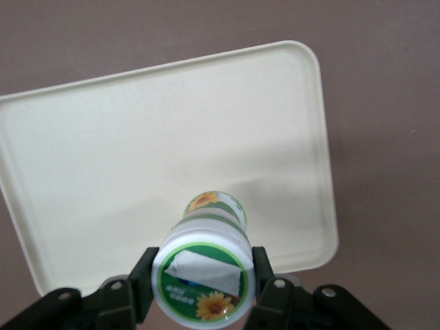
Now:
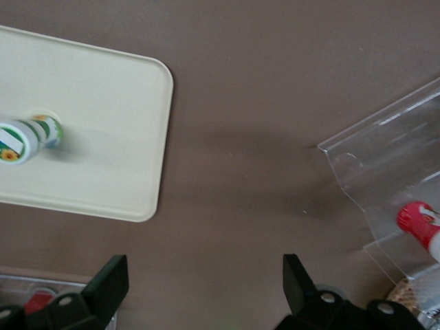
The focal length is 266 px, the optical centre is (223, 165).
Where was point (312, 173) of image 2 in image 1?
out of view
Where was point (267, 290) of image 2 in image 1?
out of view
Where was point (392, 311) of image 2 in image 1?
on the gripper
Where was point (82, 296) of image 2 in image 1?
on the gripper
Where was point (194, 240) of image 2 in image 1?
[397, 267]
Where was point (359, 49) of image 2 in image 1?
out of view
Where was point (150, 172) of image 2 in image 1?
[316, 194]
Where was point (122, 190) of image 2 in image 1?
[285, 230]
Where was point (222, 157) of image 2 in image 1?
[404, 138]
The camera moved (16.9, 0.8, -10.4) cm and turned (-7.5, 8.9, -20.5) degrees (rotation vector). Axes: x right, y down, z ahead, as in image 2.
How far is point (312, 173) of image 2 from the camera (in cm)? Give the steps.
Match in image 1: out of view, so can't triangulate
Depth ≈ 45.5 cm
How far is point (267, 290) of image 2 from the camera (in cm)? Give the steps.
Match in image 1: out of view, so can't triangulate
Depth ≈ 53.4 cm
